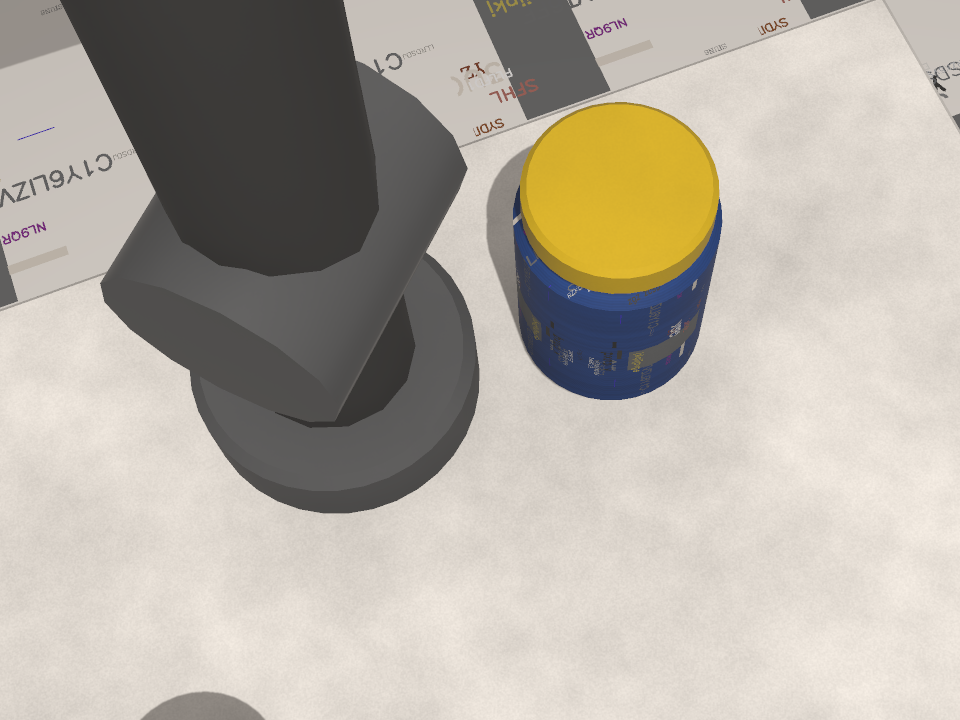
Prompt: Please tell me the depth of the jar seen at <615, 248> as seen from the camera.
Response: 0.453 metres

Prompt: What is the depth value of pixel <732, 223>?
Response: 0.571 metres

Prompt: What is the distance between the camera and pixel <797, 331>?
Response: 0.553 metres

Prompt: Which is nearer in depth, pixel <691, 245> or pixel <914, 288>?
Response: pixel <691, 245>

